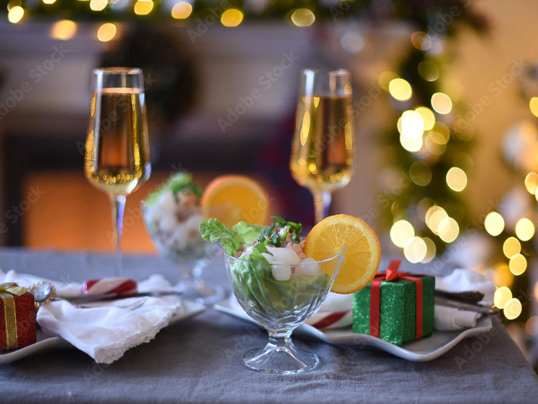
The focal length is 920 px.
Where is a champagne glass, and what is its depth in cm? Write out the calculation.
Position in the image: (117, 142)
Opposite edges: (117, 67), (117, 275)
Size in the image = 275 - 67 = 208 px
Actual size ~ 21.9 cm
Depth = focal length * actual size / size in the image = 920 * 21.9 / 208 = 96.9 cm
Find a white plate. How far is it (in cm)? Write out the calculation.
Position in the image: (368, 341)
Opposite edges: (214, 308), (488, 330)
Size in the image = sqrt((488 - 214)**2 + (330 - 308)**2) = 275 px
Actual size ~ 26.3 cm
Depth = focal length * actual size / size in the image = 920 * 26.3 / 275 = 88.0 cm
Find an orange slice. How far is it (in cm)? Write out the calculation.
Position in the image: (352, 247)
Opposite edges: (322, 220), (370, 280)
Size in the image = sqrt((370 - 322)**2 + (280 - 220)**2) = 77 px
Actual size ~ 7.2 cm
Depth = focal length * actual size / size in the image = 920 * 7.2 / 77 = 86.0 cm
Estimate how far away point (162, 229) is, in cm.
102.6
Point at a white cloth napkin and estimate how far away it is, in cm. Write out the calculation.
Position in the image: (440, 310)
Opposite edges: (308, 319), (493, 294)
Size in the image = sqrt((493 - 308)**2 + (319 - 294)**2) = 187 px
Actual size ~ 19.1 cm
Depth = focal length * actual size / size in the image = 920 * 19.1 / 187 = 94.0 cm
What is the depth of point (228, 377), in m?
0.829
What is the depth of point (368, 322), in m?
0.882
